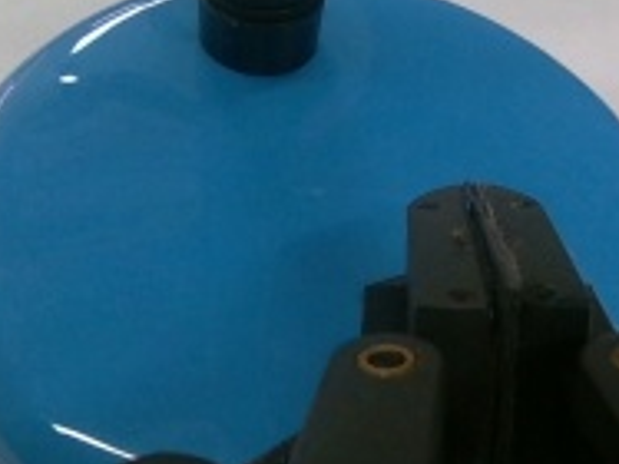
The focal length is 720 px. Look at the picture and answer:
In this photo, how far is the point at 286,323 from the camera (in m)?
0.11

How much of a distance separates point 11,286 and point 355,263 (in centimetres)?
5.2

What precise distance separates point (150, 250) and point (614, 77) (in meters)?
0.14

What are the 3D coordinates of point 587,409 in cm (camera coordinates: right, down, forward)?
(2.7, 1.7, 6.7)

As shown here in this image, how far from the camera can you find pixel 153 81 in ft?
0.46

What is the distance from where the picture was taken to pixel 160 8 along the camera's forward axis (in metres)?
0.15

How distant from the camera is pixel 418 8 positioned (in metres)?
0.16

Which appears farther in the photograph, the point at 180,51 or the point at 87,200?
the point at 180,51

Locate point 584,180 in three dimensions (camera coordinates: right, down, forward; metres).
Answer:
(0.053, -0.010, 0.133)

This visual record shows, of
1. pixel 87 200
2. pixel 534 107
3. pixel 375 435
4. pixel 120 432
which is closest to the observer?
pixel 375 435

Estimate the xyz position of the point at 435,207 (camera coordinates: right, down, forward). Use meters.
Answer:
(0.018, -0.004, 0.100)

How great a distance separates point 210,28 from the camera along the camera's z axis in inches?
5.64

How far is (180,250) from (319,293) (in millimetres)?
23

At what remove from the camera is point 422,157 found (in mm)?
133

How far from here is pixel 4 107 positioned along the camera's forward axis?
0.14m

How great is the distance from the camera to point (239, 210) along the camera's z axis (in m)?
0.12

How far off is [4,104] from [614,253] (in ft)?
0.37

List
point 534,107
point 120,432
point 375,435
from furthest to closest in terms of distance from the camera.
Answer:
point 534,107
point 120,432
point 375,435

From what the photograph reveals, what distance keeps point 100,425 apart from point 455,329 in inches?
2.09

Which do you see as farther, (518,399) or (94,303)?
(94,303)

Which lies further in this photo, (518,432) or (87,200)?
(87,200)

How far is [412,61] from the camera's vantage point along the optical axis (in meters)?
0.15
